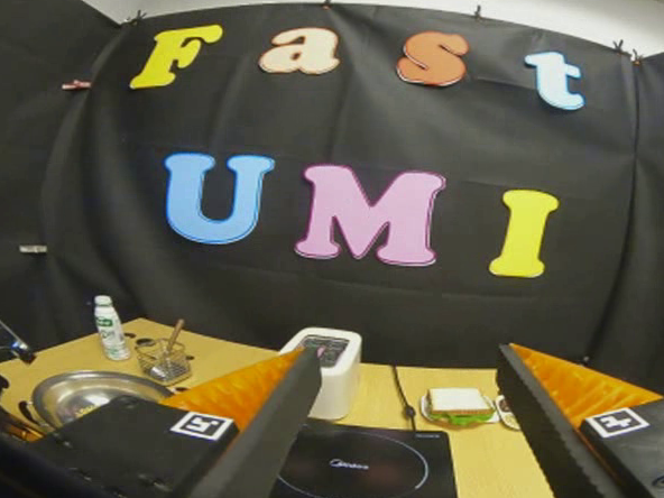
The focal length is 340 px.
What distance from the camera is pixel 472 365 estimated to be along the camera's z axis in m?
0.820

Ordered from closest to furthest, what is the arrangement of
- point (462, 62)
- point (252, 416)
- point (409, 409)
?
point (252, 416), point (409, 409), point (462, 62)

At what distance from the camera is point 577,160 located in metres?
0.710

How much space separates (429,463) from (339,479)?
136mm

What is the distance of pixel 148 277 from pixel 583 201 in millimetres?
1339

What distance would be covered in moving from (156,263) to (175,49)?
76.4 centimetres

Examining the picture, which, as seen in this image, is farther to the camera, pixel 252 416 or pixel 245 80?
pixel 245 80

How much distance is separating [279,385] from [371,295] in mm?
751

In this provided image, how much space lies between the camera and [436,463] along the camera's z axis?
14.78 inches

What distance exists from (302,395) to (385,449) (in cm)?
41.7

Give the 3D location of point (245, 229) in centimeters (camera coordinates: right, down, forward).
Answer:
(-23.8, -5.7, 89.4)

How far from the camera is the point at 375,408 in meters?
0.596

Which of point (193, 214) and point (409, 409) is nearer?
point (409, 409)

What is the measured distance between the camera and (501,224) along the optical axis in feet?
2.536

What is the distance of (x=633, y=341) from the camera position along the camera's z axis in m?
0.642

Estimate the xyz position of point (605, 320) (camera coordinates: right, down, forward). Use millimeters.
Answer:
(794, 263, 745)

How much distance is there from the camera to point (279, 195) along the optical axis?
86.4cm

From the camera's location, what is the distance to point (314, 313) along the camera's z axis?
88.3cm

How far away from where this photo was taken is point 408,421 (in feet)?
1.769

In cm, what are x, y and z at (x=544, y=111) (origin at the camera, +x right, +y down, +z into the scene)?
(55.5, -42.8, 71.2)

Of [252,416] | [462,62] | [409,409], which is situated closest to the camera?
[252,416]

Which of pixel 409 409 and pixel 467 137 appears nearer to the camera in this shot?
pixel 409 409

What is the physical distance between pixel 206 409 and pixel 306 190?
790 millimetres
